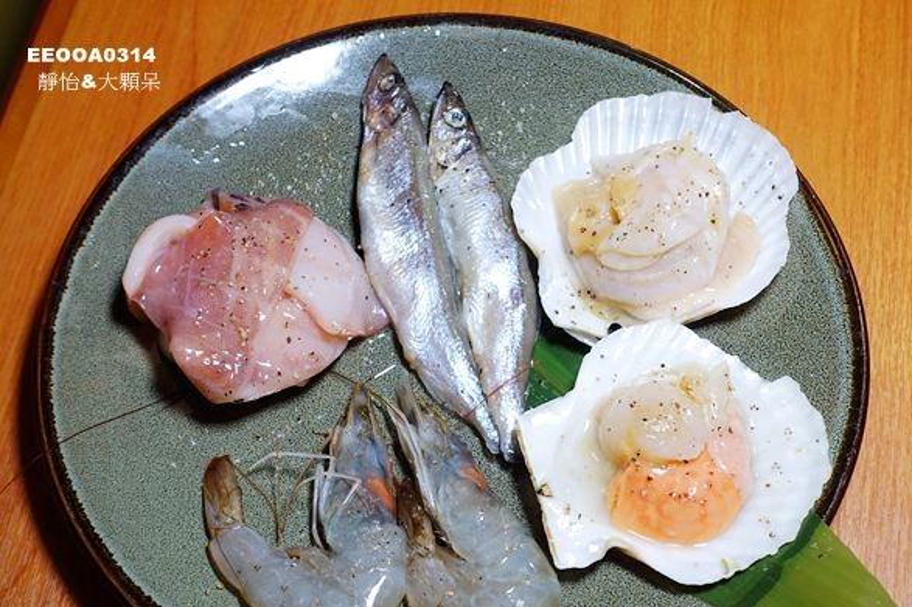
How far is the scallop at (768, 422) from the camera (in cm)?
51.7
